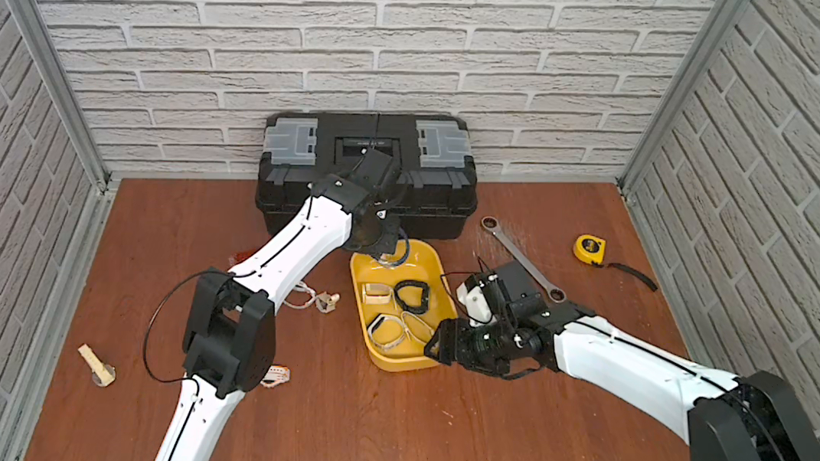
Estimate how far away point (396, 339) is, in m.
0.97
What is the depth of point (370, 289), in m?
1.03
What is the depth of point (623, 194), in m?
1.26
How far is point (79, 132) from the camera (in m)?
1.14
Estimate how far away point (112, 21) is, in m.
0.99
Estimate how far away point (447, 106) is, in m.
1.14
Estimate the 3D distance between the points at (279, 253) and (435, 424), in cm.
43.5
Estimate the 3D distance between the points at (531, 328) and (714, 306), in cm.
55.7
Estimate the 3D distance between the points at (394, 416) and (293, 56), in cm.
67.0
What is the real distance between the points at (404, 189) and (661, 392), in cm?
56.4
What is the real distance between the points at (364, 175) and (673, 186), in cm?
71.2
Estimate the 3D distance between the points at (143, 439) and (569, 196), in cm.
97.3
